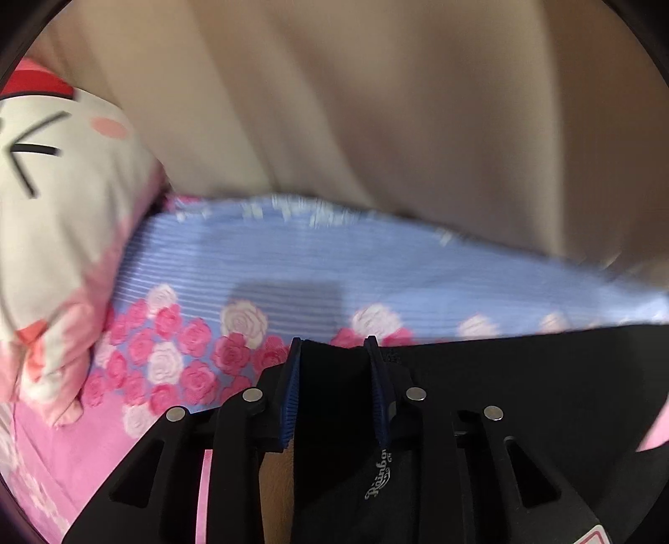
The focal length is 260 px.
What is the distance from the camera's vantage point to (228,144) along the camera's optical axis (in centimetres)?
18.3

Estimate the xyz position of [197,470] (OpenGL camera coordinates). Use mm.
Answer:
(-44, -61, -57)

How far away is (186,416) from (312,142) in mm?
185

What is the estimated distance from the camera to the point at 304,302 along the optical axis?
8.09 inches

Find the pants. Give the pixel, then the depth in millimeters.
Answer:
(523, 377), 154 millimeters

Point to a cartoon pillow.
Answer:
[54, 201]

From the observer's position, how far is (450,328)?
198 mm

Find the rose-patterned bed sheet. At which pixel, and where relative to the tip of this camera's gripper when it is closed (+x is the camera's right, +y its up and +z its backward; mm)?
(251,268), offset (-73, 46, -88)

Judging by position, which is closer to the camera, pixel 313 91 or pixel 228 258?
pixel 313 91

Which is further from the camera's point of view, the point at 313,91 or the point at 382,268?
the point at 382,268

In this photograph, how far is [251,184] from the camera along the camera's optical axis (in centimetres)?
23.6

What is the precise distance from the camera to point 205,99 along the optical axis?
134 mm

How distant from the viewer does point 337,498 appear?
4.37 inches

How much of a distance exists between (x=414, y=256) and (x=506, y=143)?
0.447 ft

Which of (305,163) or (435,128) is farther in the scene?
(305,163)

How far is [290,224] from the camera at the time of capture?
243mm

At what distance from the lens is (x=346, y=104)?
0.427 ft

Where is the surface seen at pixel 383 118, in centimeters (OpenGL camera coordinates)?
(3.0, 10.0, -13.5)

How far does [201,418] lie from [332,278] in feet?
0.53

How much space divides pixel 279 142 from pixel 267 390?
175mm
